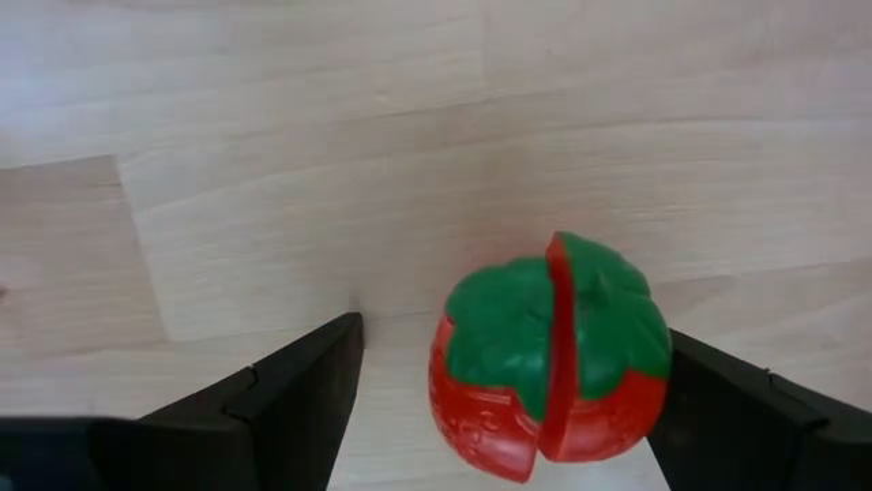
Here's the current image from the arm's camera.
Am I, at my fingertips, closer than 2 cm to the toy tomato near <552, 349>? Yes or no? No
